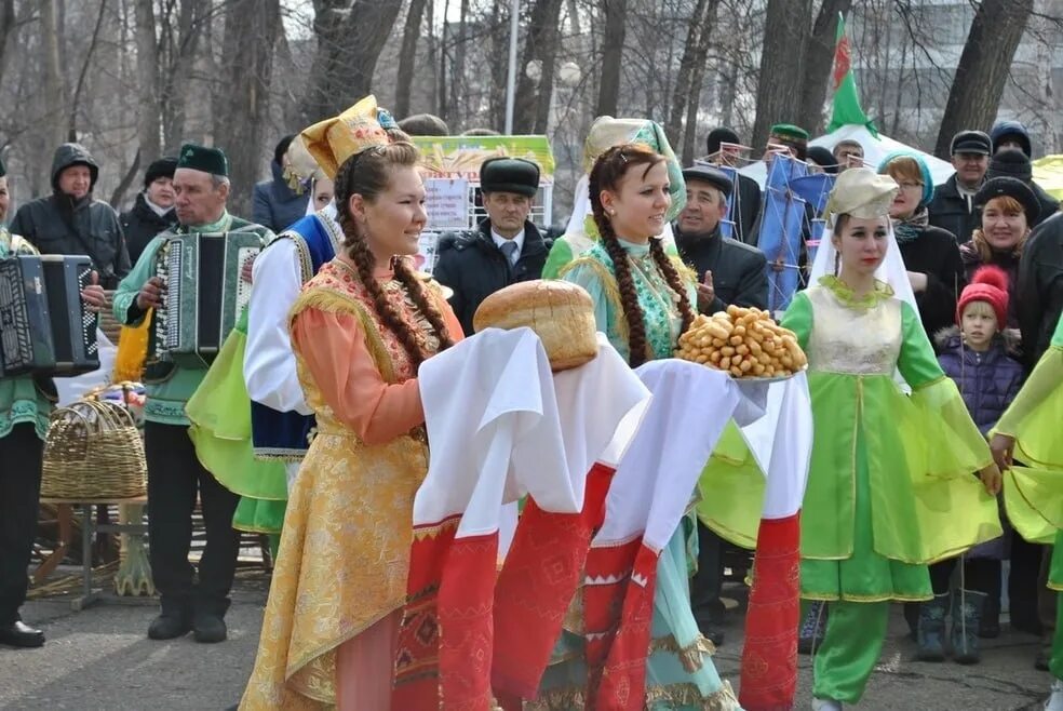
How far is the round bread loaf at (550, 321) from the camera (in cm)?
367.8
